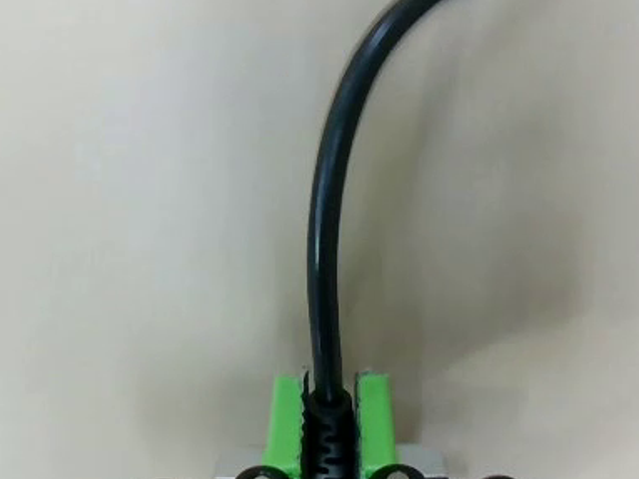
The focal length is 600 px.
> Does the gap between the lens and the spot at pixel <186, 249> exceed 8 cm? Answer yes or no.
yes
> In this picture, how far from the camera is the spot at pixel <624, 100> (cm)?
Around 15 cm.
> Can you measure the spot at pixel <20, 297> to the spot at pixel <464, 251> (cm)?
I get 13 cm.
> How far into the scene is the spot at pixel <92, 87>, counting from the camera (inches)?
Maybe 6 in.
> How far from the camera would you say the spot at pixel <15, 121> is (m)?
Around 0.16 m.
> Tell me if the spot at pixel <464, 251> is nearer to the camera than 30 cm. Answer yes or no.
yes
